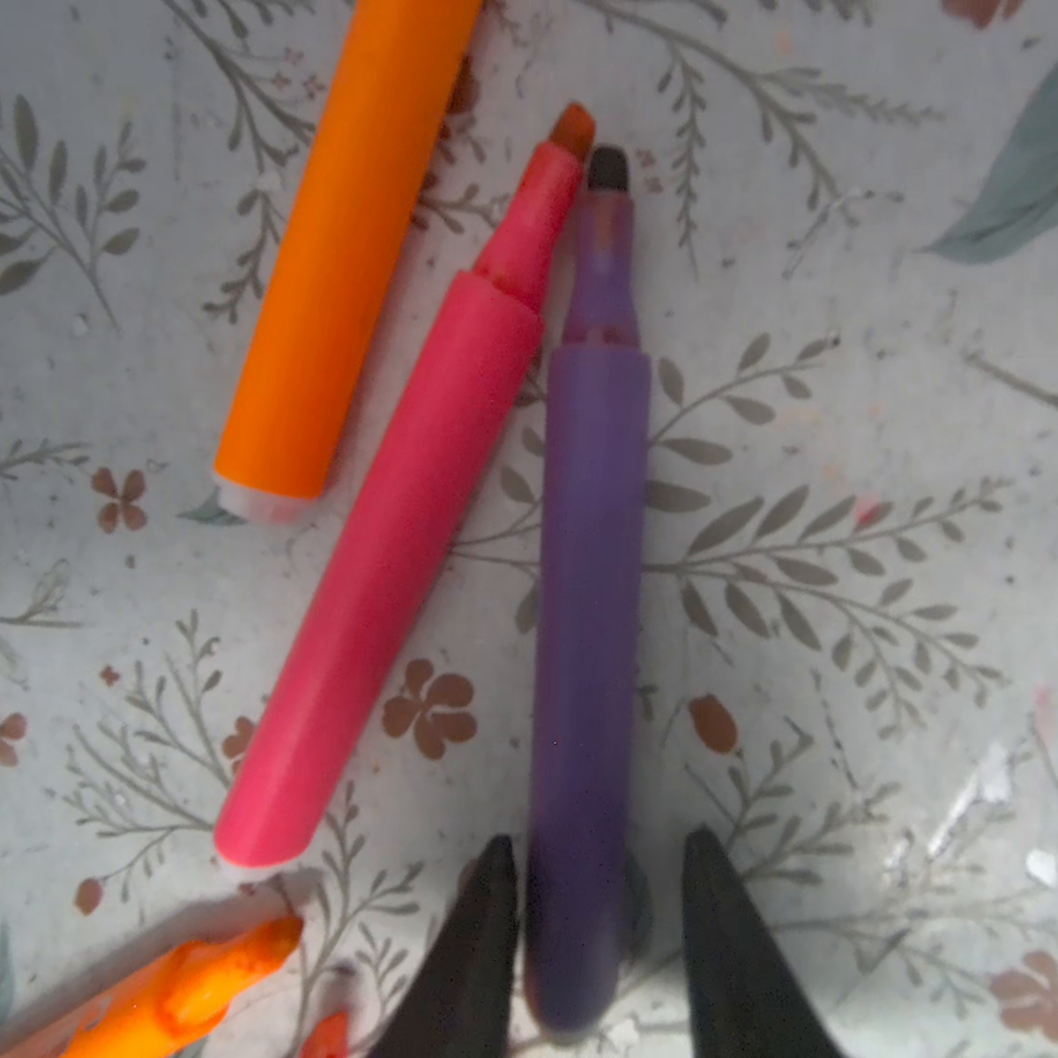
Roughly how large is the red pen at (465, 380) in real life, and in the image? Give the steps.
Physical size ≈ 11.8 cm
Opposite edges: (249, 866), (586, 112)
Size in pixels = √((586 − 249)² + (866 − 112)²) = 826 px
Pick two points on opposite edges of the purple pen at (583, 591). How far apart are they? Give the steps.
Physical size ≈ 1.4 cm
Opposite edges: (540, 590), (638, 594)
Size in pixels = √((638 − 540)² + (594 − 590)²) = 98 px
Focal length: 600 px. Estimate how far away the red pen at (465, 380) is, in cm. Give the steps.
Depth = focal length × physical size ÷ size in pixels = 600 × 11.8 ÷ 826 = 8.6 cm
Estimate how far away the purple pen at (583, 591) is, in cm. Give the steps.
Depth = focal length × physical size ÷ size in pixels = 600 × 1.4 ÷ 98 = 8.6 cm
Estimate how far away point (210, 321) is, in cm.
10.3
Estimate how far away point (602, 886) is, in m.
0.087
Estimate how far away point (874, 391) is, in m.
0.087
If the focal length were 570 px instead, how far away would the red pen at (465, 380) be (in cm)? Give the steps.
Depth = focal length × physical size ÷ size in pixels = 570 × 11.8 ÷ 826 = 8.1 cm
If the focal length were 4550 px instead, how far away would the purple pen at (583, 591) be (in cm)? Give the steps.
Depth = focal length × physical size ÷ size in pixels = 4550 × 1.4 ÷ 98 = 65.0 cm
